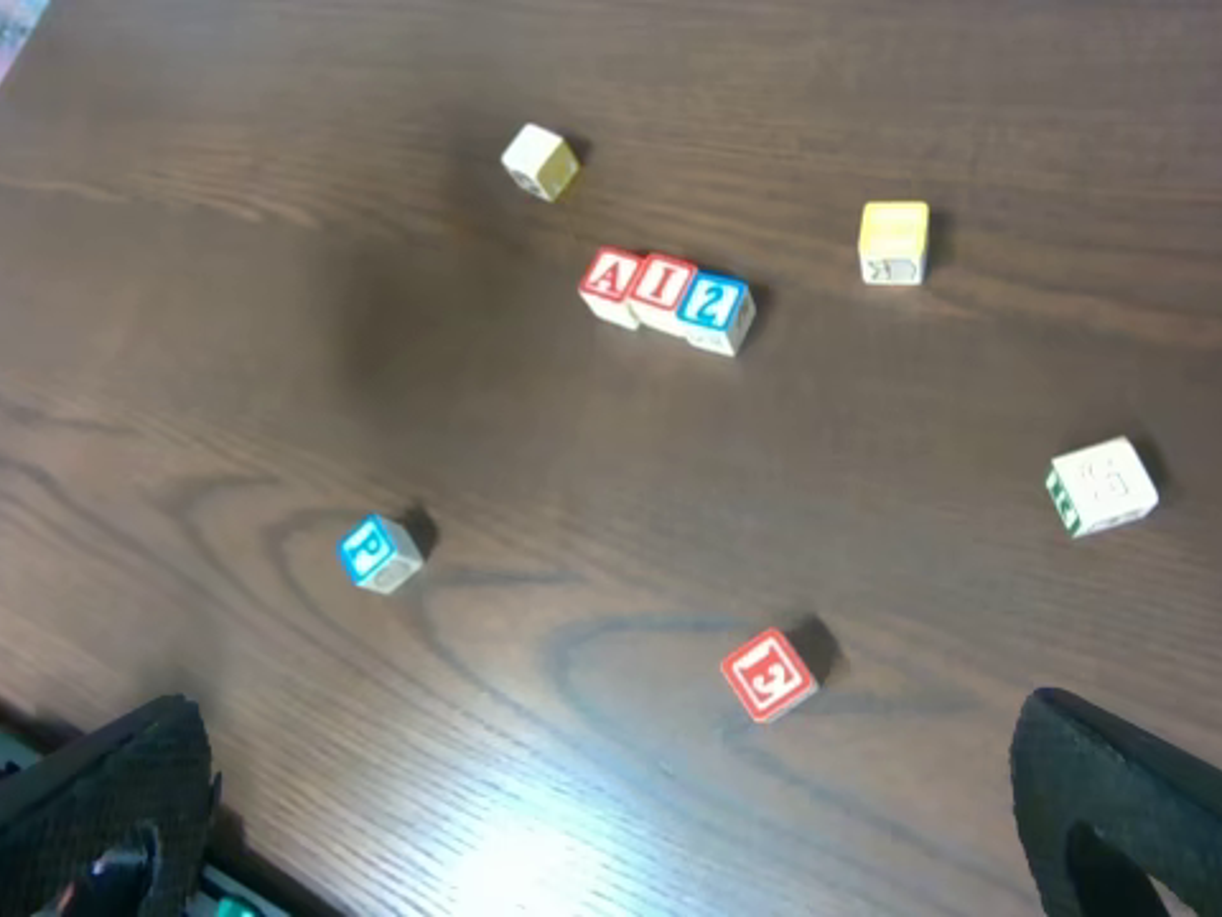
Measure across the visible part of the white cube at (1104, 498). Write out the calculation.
Real size: about 3.3 cm
Edges: (1088, 449), (1114, 526)
Size in the image = sqrt((1114 - 1088)^2 + (526 - 449)^2) = 81 px
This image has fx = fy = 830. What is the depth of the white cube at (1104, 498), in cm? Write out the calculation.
Depth = focal length * real size / size in the image = 830 * 3.3 / 81 = 33.8 cm
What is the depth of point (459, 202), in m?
0.556
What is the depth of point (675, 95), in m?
0.521
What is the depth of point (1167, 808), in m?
0.070
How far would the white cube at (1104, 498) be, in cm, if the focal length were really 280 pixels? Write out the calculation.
Depth = focal length * real size / size in the image = 280 * 3.3 / 81 = 11.4 cm
